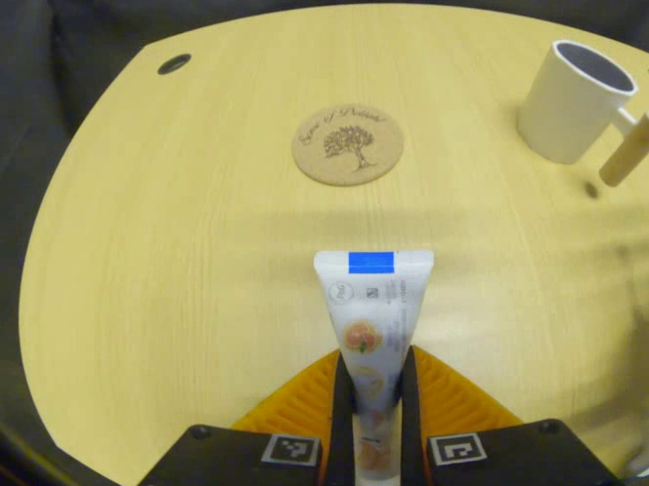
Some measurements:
* **the toothpaste at pixel (372, 320) depth value:** 108 mm
* **pixel (248, 348)–the toothpaste at pixel (372, 320) distance:** 139 mm
* **pixel (448, 377) → pixel (144, 326) length:** 238 mm
